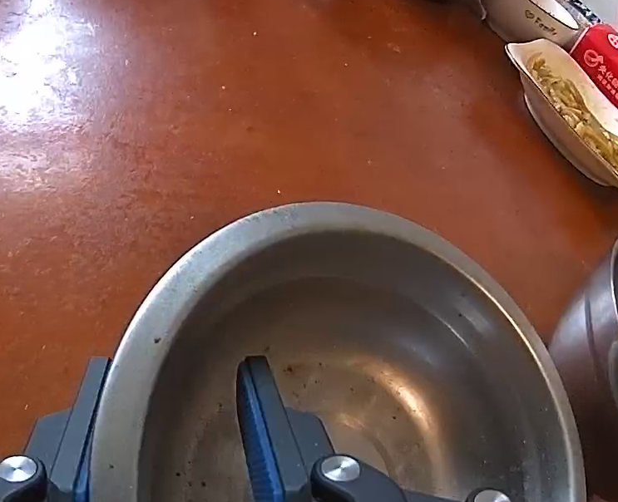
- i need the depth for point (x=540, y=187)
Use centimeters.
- 31.0cm
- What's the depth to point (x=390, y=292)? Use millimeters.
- 154mm
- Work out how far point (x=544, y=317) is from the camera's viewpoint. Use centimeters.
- 23.8cm
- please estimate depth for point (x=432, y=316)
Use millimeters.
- 156mm
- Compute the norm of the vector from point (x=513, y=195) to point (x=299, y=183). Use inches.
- 5.8in
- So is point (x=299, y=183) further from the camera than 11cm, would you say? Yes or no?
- Yes
